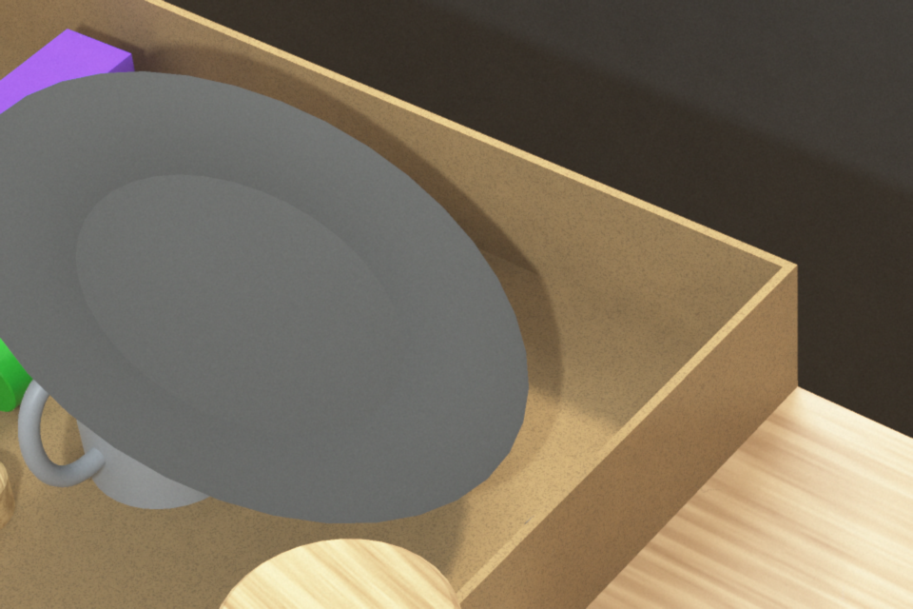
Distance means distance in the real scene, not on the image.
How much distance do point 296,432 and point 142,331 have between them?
0.08 meters

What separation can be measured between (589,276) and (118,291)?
0.26 metres

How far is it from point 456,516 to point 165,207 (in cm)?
19.0

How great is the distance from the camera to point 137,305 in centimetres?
117.4

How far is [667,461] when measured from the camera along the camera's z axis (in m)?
1.21

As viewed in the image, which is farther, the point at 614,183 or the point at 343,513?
the point at 614,183

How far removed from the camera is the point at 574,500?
1.15 meters

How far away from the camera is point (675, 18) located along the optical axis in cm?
169.2

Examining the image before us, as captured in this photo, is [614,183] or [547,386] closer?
[547,386]

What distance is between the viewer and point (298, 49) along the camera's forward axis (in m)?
1.97

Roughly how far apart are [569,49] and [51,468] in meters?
0.65

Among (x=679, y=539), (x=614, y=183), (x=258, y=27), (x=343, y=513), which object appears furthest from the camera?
(x=258, y=27)

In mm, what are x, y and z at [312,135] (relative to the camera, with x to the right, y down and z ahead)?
(-68, -80, 1297)

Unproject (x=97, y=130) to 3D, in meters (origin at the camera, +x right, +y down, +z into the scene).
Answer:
(-0.161, -0.078, 1.233)

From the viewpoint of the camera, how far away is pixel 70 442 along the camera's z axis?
4.253 feet

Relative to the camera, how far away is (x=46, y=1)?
1500 mm

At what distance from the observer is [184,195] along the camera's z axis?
1.24 metres

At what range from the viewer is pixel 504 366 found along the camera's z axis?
4.062 feet

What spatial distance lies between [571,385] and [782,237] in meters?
0.48

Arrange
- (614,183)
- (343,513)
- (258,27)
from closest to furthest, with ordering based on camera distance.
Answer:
(343,513) → (614,183) → (258,27)

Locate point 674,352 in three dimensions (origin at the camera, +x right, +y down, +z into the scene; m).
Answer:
(0.104, 0.023, 1.307)

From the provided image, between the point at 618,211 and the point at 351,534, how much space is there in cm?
19.9

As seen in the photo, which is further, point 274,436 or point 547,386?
point 547,386
